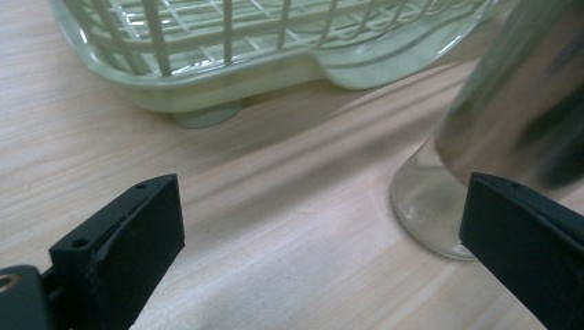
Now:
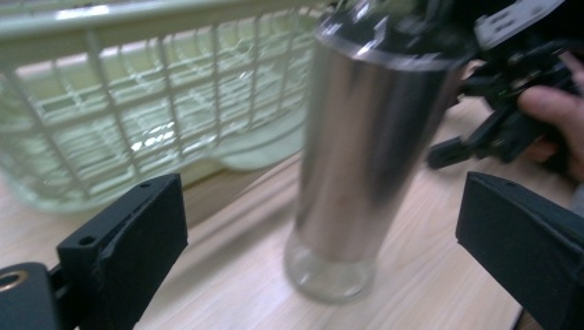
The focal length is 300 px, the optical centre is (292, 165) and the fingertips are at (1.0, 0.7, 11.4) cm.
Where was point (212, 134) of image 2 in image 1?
[322, 23]
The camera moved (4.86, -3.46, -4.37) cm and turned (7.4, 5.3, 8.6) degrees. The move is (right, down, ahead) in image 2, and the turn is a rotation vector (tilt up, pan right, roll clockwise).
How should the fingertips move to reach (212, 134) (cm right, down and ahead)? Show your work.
Match in image 1: (322, 23)
Lens distortion: small
Without the rotation = (322, 23) rotated by (-7.4, -5.3, -8.6) degrees = (276, 67)
Parallax in y = 67 - 134 = -67 px
Pixels from centre = 67 - 165 = -98 px
Depth = (focal length * move down - pixels from centre * move ahead) / parallax = (300 * (-3.46) - (-98) * (-4.37)) / (-67) = (-1038 - 428.26) / (-67) = -1466.26 / (-67) = 21.9 cm
Right of the camera = (x - centre x) * depth / focal length = (212 - 292) * 21.9 / 300 = -5.8 cm
Down from the camera = (y - centre y) * depth / focal length = (134 - 165) * 21.9 / 300 = -2.3 cm
Offset = (right, down, depth) - fingertips = (-5.8, -2.3, 21.9) - (1.0, 0.7, 11.4) = (-6.8, -3.0, 10.5) cm
Would closing now pinch that exact spot? no
